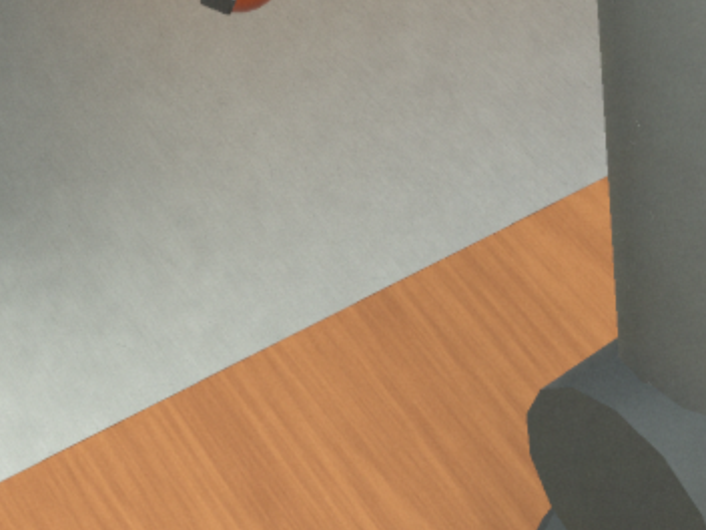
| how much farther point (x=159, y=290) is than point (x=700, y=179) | 134.3 cm |
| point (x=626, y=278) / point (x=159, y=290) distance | 132.7 cm |
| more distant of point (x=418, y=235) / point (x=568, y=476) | point (x=418, y=235) |
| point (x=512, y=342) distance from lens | 76.4 cm |
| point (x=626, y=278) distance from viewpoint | 48.8 cm |
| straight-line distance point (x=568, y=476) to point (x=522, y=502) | 15.9 cm |
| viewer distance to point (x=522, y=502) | 70.7 cm |
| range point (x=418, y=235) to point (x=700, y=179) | 139.0 cm |
